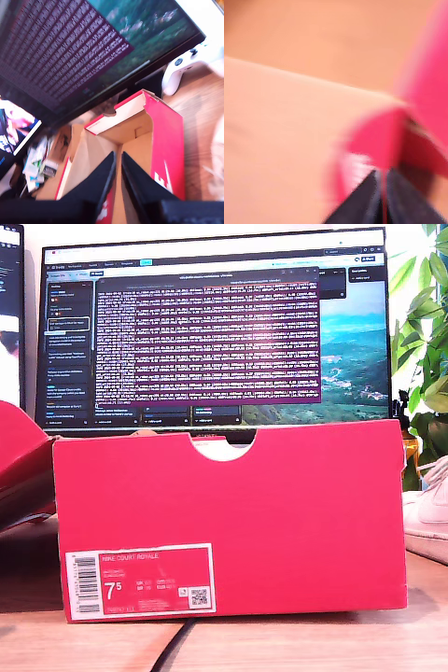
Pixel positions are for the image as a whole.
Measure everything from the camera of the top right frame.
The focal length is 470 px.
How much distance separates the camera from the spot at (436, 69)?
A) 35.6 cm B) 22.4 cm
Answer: B)
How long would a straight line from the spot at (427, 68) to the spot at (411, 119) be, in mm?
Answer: 26 mm
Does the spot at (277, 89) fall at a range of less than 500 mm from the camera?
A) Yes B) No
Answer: A)
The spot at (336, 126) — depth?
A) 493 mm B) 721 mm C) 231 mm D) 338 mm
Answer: C)
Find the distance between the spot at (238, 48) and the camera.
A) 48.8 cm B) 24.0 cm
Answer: A)
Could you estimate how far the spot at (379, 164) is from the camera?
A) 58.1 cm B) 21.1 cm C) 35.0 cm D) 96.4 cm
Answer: B)
